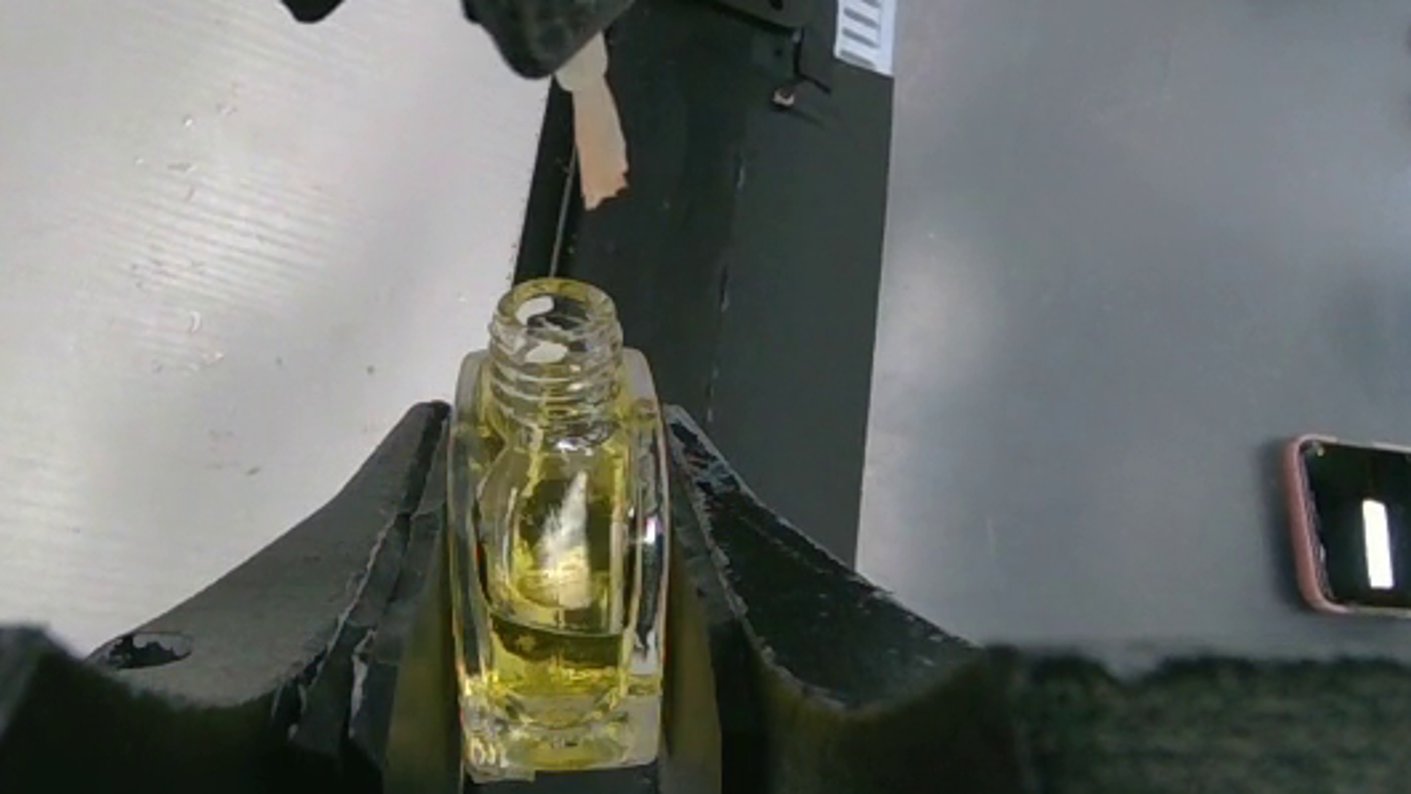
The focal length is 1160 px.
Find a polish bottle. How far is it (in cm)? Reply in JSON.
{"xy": [555, 432], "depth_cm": 11.5}
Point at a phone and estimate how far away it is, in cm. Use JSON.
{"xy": [1401, 518], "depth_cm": 53.5}
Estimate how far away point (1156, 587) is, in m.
0.48
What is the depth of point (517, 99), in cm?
42.6
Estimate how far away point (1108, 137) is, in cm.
54.4
